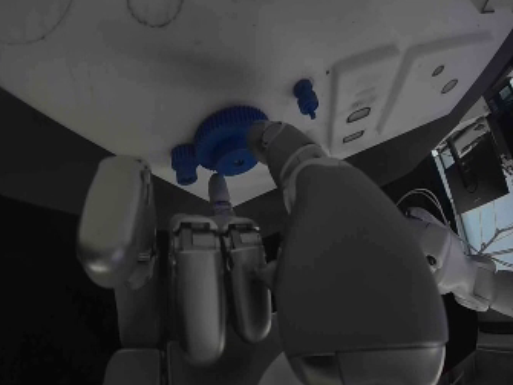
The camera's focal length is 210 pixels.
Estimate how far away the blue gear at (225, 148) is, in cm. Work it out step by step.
True size ≈ 4.5 cm
Edge pixels: (220, 172), (236, 106)
Size in the image = √((236 - 220)² + (172 - 106)²) = 68 px
Depth = focal length · true size / size in the image = 210 · 4.5 / 68 = 13.9 cm
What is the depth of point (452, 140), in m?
1.12
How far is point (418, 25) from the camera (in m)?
0.10
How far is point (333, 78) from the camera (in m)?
0.13
